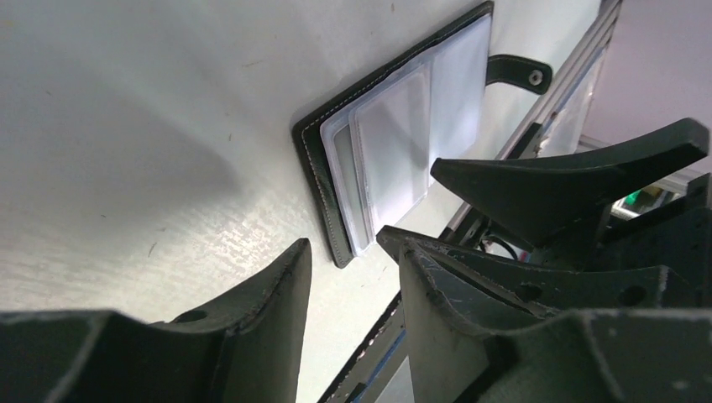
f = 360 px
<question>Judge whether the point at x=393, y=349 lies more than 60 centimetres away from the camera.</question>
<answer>no</answer>
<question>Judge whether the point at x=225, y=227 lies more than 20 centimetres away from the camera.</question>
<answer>no</answer>
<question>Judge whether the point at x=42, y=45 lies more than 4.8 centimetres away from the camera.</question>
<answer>yes</answer>
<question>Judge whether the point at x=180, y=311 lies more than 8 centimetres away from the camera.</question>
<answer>yes</answer>
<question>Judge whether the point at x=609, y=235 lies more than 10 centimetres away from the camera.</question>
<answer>yes</answer>
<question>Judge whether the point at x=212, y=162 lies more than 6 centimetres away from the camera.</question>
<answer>yes</answer>
